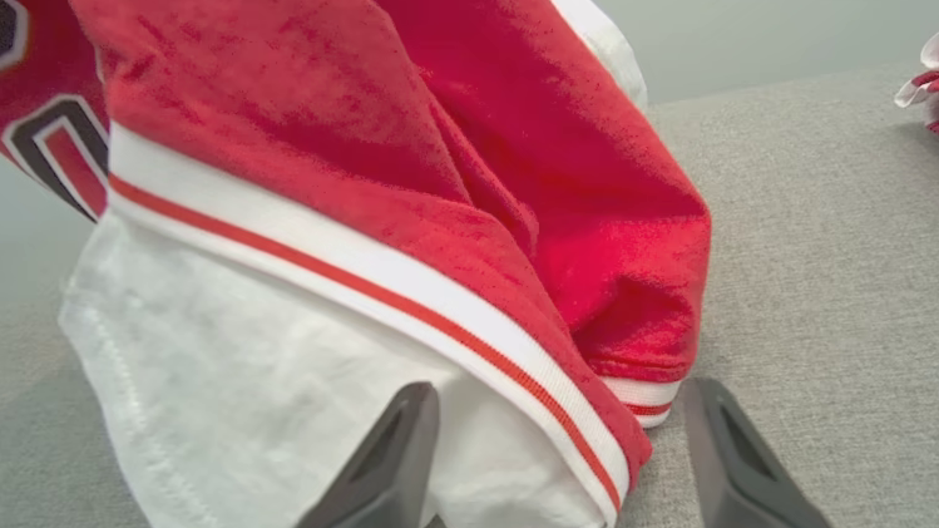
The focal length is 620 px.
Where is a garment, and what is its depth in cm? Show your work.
Pixel: (408, 211)
Edge pixels: (65, 305), (575, 33)
Span in pixels = √((575 − 65)² + (305 − 33)²) = 578 px
Real span ≈ 14.6 cm
Depth = focal length × real span ÷ span in pixels = 620 × 14.6 ÷ 578 = 15.7 cm
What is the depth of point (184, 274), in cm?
14.6
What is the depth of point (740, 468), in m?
0.085
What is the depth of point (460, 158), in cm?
15.6
